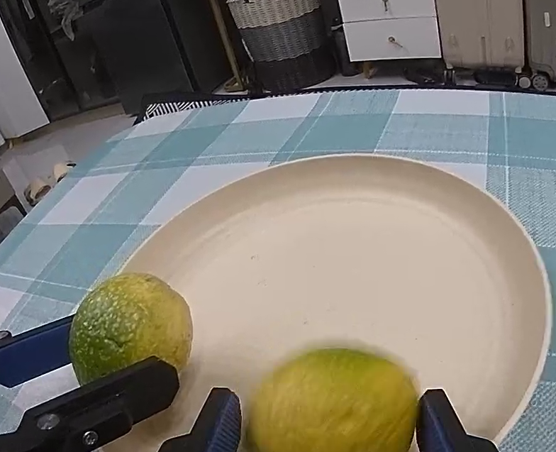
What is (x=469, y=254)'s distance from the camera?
0.18 metres

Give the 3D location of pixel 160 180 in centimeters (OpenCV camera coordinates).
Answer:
(-9.7, -3.9, 35.3)

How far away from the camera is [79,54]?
2088mm

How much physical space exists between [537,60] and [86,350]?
1.51m

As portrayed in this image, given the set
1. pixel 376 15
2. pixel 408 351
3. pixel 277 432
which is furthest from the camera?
pixel 376 15

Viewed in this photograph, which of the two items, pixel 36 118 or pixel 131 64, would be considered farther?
pixel 36 118

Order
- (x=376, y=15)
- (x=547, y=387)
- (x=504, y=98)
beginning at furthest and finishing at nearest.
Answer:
1. (x=376, y=15)
2. (x=504, y=98)
3. (x=547, y=387)

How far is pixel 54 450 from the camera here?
0.10 m

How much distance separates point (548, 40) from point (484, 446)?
4.840ft

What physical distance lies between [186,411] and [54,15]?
2.51 metres

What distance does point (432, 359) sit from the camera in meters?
0.15

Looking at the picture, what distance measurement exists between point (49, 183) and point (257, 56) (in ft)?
3.40

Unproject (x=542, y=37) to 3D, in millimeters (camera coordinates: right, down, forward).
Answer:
(816, -651, 1123)

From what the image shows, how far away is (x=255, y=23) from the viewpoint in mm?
1566

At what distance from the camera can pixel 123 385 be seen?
0.13 meters

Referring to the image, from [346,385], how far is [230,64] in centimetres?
195.2

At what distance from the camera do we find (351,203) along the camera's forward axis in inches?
9.12

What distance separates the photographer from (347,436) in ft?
0.30

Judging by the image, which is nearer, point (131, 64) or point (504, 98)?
point (504, 98)

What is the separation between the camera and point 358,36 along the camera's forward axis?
58.25 inches

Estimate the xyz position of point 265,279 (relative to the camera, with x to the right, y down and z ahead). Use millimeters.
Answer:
(-6, 26, 210)

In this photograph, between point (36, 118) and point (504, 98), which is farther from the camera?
point (36, 118)

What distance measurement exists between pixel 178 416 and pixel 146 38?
6.249ft
